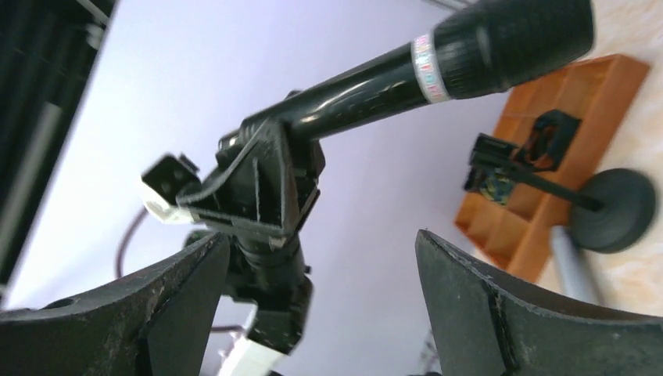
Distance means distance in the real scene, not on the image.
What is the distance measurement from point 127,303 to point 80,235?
0.852 metres

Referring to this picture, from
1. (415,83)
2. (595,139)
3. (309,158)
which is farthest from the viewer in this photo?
(595,139)

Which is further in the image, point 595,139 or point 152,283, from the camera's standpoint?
point 595,139

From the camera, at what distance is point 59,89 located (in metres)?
1.671

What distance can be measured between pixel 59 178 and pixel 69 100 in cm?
125.1

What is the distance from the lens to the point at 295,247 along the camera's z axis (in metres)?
0.325

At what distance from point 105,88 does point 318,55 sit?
486mm

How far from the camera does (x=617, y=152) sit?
17.95 inches

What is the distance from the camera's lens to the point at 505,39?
13.9 centimetres

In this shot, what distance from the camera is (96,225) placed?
2.456ft

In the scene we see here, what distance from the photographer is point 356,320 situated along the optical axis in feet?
2.548

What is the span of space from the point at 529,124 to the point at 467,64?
1.880 ft

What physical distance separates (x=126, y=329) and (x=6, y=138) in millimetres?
2226

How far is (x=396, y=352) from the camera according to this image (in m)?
0.783

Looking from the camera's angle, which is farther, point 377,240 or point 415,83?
point 377,240

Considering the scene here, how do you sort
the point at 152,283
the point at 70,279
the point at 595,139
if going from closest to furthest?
1. the point at 152,283
2. the point at 595,139
3. the point at 70,279

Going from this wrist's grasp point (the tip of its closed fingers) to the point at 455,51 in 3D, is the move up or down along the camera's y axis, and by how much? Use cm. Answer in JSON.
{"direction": "up", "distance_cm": 8.3}

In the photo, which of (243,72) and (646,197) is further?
(243,72)

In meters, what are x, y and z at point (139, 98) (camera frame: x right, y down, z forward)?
(-0.432, -0.207, 0.753)

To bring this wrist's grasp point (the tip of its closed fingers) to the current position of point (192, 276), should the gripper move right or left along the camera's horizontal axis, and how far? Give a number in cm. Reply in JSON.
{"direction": "left", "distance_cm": 4.0}

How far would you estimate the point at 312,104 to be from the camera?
0.203 m

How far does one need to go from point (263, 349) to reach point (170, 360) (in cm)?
32.9

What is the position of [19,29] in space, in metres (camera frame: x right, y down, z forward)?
(-1.461, -0.751, 1.566)

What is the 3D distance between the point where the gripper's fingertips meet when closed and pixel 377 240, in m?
0.648

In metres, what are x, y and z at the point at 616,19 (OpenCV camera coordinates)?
(0.462, -0.277, 0.543)

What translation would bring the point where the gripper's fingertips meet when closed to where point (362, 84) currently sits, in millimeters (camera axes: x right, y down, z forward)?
(21, -77, 34)

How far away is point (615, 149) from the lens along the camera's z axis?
1.506ft
